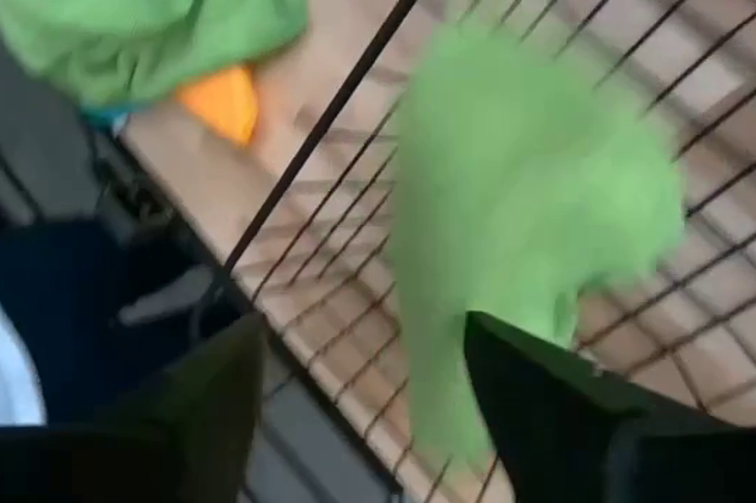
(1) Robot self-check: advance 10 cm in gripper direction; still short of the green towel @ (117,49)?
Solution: yes
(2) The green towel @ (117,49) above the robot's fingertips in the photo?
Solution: yes
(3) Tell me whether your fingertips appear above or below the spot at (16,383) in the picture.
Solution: above
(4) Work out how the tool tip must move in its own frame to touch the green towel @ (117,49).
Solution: 153 mm to the left, 77 mm up, 238 mm forward
